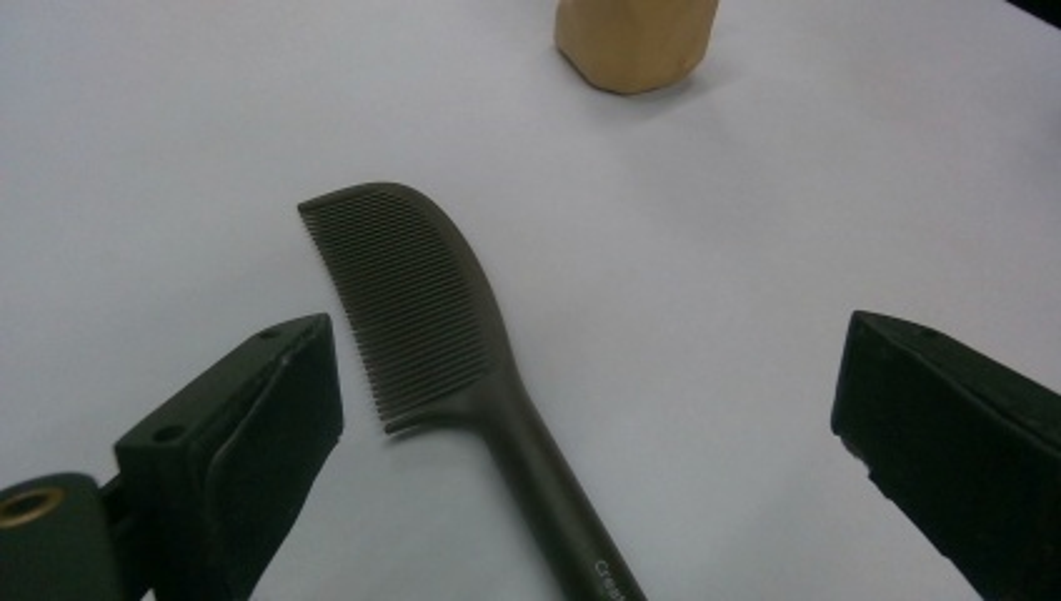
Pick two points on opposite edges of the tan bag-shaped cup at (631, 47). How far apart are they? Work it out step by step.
Real size ≈ 8.0 cm
Edge pixels: (559, 47), (706, 47)
Apparent size = 706 − 559 = 147 px
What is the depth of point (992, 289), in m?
0.259
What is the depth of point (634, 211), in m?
0.245
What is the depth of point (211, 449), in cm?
6.2
